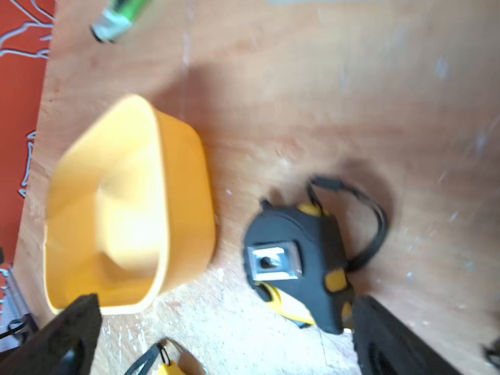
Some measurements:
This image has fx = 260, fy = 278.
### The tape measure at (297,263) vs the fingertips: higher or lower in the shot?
higher

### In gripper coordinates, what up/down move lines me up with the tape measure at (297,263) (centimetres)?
down: 2.5

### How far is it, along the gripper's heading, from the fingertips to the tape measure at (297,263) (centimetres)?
4.6

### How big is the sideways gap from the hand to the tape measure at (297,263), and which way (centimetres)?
right: 3.8

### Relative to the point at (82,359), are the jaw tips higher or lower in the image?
higher

